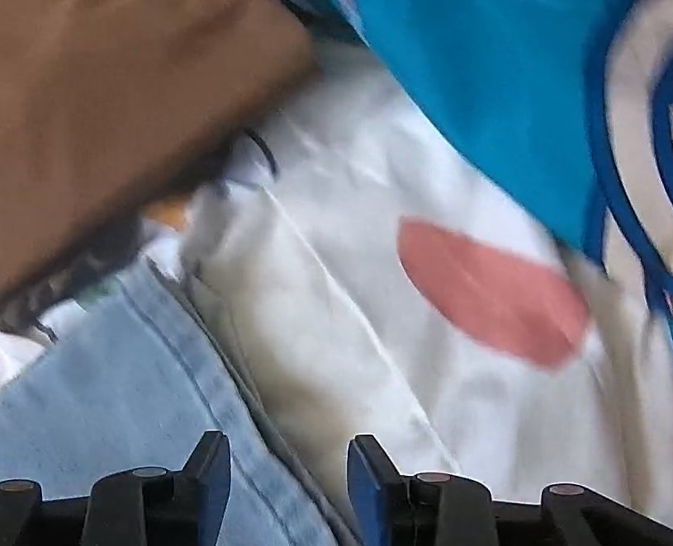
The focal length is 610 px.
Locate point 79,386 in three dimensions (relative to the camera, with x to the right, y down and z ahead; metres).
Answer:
(-0.121, 0.053, 0.270)

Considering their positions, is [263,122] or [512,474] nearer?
[512,474]

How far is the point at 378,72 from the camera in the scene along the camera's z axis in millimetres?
340

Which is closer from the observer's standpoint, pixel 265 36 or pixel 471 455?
pixel 471 455

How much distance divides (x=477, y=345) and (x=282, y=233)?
0.110 meters

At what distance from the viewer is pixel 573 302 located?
0.238 m

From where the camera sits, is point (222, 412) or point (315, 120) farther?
point (315, 120)

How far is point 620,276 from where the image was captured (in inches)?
9.47

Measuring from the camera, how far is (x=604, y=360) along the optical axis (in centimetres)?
22.3

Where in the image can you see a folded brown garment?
(52, 90)

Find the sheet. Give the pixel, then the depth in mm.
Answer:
[383, 337], 262 mm

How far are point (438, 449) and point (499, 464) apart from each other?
26 millimetres

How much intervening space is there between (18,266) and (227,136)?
0.131m

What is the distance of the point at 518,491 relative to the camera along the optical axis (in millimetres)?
212

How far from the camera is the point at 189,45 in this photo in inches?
11.82

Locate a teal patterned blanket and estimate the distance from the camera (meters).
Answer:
(671, 31), 0.177 meters

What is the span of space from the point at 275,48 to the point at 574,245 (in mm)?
173

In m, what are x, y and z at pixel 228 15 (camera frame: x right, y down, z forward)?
(-0.055, -0.136, 0.300)

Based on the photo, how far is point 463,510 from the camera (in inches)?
3.26

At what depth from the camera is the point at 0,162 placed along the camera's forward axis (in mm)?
294
